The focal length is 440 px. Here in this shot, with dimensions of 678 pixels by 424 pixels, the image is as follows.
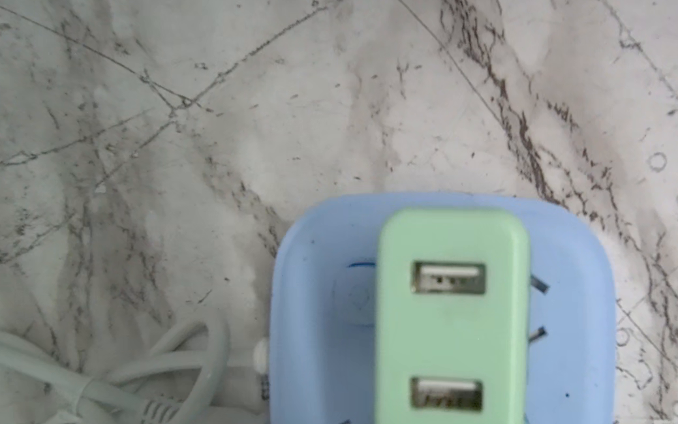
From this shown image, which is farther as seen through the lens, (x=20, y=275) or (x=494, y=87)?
(x=20, y=275)

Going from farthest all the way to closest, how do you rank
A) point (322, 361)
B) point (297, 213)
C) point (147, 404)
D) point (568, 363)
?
1. point (147, 404)
2. point (297, 213)
3. point (322, 361)
4. point (568, 363)

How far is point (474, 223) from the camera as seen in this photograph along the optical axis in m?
0.07

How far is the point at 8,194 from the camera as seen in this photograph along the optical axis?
8.56 inches

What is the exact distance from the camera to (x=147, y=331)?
0.19m

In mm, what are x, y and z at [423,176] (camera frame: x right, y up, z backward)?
(29, 11, -149)

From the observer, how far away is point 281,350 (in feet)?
0.43

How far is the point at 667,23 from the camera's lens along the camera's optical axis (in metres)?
0.12

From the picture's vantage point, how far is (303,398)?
0.13 metres

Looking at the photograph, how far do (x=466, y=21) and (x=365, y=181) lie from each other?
0.196 ft

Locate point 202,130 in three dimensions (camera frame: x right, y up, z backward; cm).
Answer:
(-4.5, 2.6, -18.4)

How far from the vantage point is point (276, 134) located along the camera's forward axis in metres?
0.17

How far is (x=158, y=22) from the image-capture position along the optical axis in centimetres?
19.3

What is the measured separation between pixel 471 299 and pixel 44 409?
0.20m

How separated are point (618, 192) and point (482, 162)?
4.5cm

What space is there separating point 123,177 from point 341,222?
0.342 feet

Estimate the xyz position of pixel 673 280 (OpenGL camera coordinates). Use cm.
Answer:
(10.4, -1.9, -11.4)

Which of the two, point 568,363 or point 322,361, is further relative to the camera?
point 322,361

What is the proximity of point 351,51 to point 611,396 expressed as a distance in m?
0.13

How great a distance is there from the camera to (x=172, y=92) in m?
0.19

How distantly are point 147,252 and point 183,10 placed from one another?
0.271 feet

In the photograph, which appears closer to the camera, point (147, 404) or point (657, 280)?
point (657, 280)

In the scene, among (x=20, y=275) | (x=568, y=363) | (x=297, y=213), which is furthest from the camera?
(x=20, y=275)
